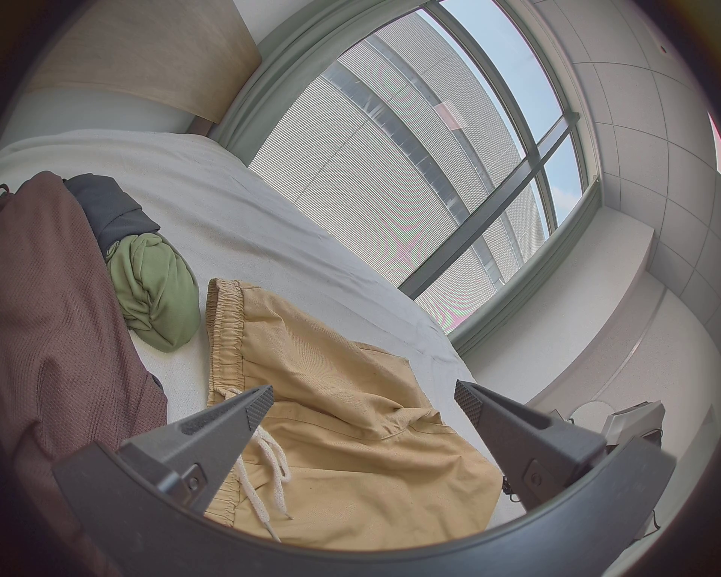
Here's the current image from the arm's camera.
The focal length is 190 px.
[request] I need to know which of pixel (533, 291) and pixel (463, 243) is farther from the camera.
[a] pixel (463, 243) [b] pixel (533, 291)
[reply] [b]
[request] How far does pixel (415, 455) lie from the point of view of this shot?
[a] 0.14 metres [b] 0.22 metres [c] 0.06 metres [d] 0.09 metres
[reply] [b]
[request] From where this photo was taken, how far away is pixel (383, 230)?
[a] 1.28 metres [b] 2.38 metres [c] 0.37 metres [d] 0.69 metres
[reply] [a]
